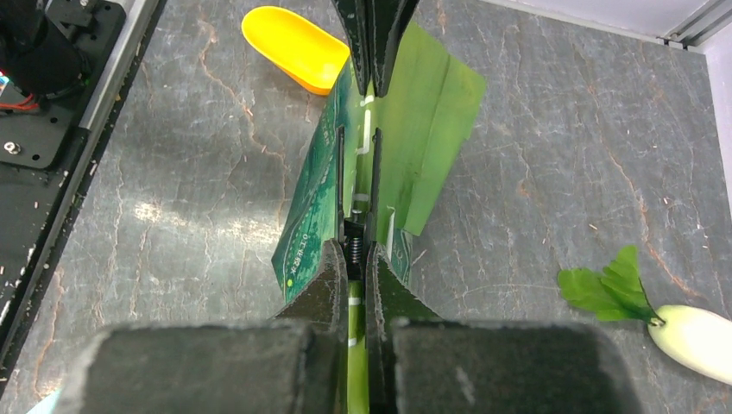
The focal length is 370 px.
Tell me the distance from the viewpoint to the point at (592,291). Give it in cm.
Maybe 38.3 centimetres.
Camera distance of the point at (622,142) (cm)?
It's 45.3 centimetres away.
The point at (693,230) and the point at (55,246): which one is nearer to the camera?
Pretty sure it's the point at (55,246).
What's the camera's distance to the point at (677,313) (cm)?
I'd say 36.2 centimetres.
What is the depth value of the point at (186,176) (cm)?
Maybe 36.8 centimetres.
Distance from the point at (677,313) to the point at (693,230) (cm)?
I'd say 12.9 centimetres.
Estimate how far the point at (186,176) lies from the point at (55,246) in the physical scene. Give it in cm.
The distance is about 12.7 centimetres.
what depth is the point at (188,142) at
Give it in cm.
About 37.9 centimetres from the camera.
